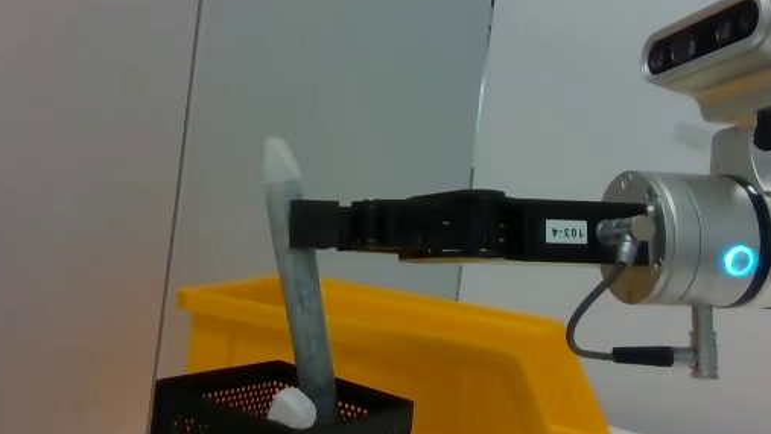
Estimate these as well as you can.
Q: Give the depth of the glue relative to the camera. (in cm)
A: 31
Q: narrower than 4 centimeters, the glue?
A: Yep.
